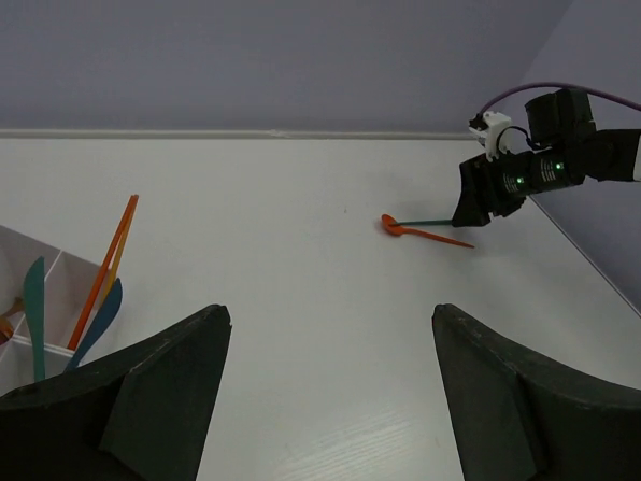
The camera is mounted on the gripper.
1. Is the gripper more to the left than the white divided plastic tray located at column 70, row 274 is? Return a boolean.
False
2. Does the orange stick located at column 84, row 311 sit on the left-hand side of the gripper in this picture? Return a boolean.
True
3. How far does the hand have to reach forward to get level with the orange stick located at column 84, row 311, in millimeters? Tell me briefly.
129 mm.
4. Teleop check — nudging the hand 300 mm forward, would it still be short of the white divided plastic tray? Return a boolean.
False
